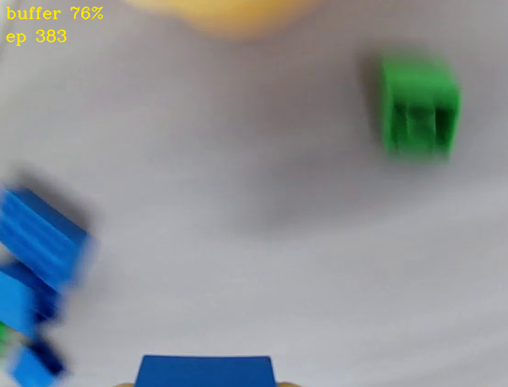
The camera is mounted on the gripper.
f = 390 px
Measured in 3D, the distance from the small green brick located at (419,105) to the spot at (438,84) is 1.2cm.
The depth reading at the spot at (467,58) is 15.2cm.
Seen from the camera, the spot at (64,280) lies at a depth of 18.3cm.
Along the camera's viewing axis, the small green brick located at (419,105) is 13.7cm out.
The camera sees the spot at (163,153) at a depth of 18.3cm.
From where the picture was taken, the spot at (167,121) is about 18.2cm away.
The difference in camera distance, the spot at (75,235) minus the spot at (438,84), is 5.6cm.
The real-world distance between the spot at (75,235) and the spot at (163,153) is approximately 6.3cm.
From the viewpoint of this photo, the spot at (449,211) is 15.7cm away.
